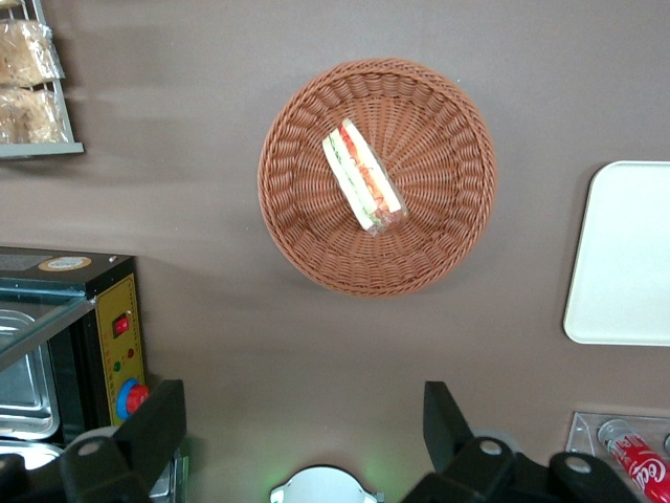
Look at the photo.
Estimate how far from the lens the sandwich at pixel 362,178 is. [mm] Around 451 mm.
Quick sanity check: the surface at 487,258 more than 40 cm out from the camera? yep
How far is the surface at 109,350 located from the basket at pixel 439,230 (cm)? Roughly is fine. Close to 48 cm.
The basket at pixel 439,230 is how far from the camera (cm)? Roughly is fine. The basket at pixel 439,230 sits about 55 cm away.
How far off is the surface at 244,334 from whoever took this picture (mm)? About 635 mm from the camera.
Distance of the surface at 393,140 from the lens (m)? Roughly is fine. Maybe 0.52 m.
